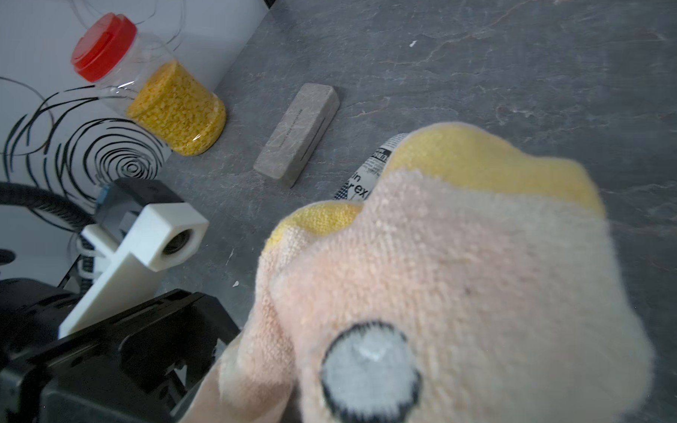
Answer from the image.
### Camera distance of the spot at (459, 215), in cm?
About 6.0 centimetres from the camera.

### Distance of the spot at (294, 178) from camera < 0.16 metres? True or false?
false

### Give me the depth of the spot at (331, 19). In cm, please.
The depth is 51.3 centimetres.

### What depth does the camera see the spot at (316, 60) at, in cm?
Looks like 48.1 centimetres.

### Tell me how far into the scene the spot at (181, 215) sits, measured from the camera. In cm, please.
Somewhere near 14.7 centimetres.

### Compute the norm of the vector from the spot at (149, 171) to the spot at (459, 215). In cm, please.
I get 73.7 centimetres.

